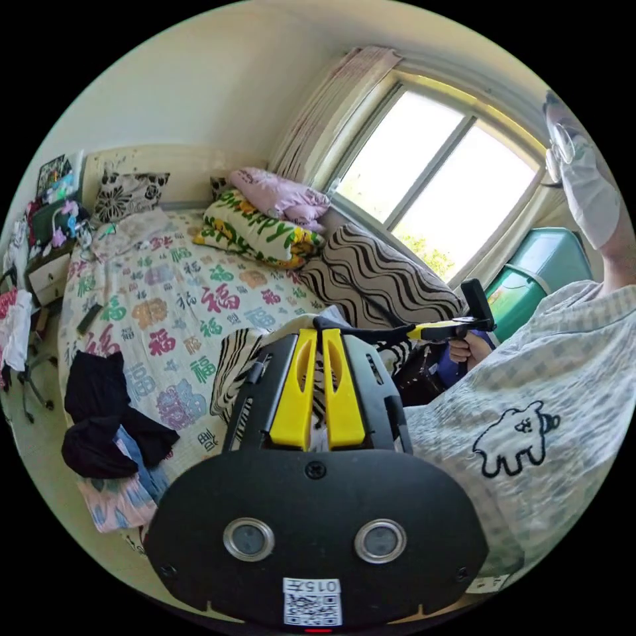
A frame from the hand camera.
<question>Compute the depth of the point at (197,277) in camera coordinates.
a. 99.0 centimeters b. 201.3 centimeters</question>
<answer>a</answer>
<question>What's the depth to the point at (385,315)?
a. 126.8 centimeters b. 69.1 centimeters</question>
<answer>a</answer>
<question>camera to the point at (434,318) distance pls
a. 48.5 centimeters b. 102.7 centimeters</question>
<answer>b</answer>
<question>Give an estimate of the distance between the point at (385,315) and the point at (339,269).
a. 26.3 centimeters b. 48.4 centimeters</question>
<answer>b</answer>
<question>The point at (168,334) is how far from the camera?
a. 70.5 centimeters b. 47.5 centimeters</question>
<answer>a</answer>
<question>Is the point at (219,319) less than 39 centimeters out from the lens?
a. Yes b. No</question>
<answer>b</answer>
